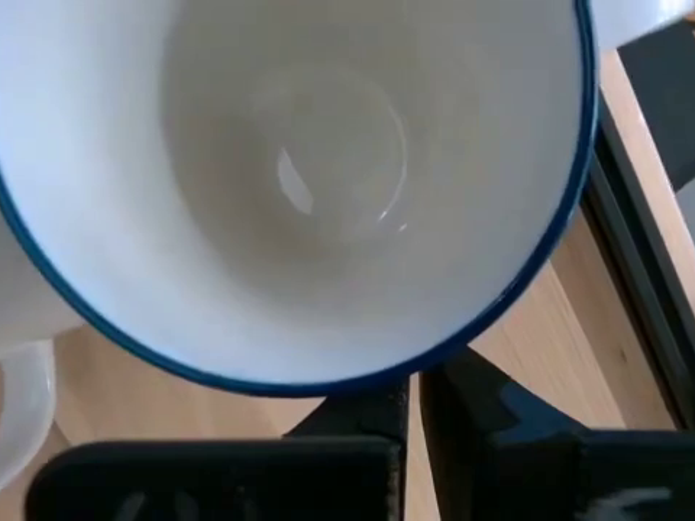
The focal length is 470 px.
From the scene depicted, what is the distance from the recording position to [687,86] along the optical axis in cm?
101.5

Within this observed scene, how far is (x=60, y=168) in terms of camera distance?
7.9 centimetres

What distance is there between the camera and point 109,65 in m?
0.09

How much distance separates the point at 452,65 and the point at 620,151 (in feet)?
0.47

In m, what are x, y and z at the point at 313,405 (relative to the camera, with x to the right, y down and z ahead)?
(-0.013, 0.057, 0.183)

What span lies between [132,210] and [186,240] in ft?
0.04

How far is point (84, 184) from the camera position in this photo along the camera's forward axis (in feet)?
0.27

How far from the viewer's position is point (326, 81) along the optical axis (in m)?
0.11

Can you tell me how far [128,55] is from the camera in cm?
9.2

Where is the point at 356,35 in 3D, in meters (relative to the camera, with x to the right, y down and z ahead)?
(0.002, -0.050, 0.104)

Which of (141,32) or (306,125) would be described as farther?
(306,125)

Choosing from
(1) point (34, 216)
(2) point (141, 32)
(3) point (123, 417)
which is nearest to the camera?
(1) point (34, 216)

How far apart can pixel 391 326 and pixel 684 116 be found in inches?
49.57

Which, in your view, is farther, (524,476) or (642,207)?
(642,207)

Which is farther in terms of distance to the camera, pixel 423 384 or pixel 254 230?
pixel 254 230

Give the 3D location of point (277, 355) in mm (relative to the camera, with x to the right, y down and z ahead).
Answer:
(-11, 15, 77)

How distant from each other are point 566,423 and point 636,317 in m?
0.20

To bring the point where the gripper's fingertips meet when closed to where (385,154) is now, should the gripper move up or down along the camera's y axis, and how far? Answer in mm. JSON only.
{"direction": "up", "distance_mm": 45}

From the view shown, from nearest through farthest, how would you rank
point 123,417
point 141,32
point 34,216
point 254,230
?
point 34,216 → point 141,32 → point 254,230 → point 123,417

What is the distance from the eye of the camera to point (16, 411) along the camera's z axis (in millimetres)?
153

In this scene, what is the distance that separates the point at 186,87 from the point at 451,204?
64 mm

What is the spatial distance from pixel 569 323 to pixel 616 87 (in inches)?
4.29

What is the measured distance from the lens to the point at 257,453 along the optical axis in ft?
0.12

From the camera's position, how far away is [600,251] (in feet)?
0.72

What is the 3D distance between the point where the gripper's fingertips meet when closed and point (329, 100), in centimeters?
6.2

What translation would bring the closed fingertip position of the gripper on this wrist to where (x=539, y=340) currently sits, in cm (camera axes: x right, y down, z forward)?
(6.0, 1.3, 7.3)

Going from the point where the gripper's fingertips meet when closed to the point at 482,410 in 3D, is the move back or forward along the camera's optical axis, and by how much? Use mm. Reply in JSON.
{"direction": "back", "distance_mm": 44}
